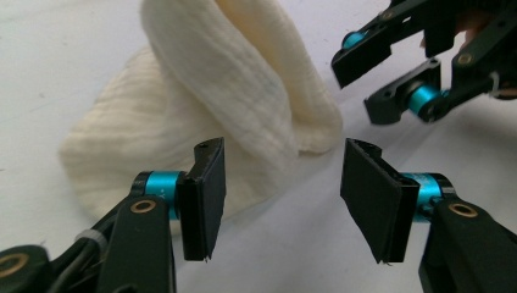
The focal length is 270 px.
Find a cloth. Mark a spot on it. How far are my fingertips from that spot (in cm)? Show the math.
Where the fingertips would meet: at (281, 164), depth ≈ 11.4 cm
Cloth: at (233, 79), depth ≈ 12.4 cm
Forward = object depth - fingertip depth = 12.4 - 11.4 = 1.0 cm
Right of the fingertips ≈ -2.1 cm
Down from the fingertips ≈ -3.9 cm
Total distance = √(forward² + right² + down²) = √(1.0² + (-2.1)² + (-3.9)²) = 4.5 cm
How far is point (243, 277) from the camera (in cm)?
13.1
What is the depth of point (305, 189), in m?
0.17
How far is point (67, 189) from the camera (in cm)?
15.1
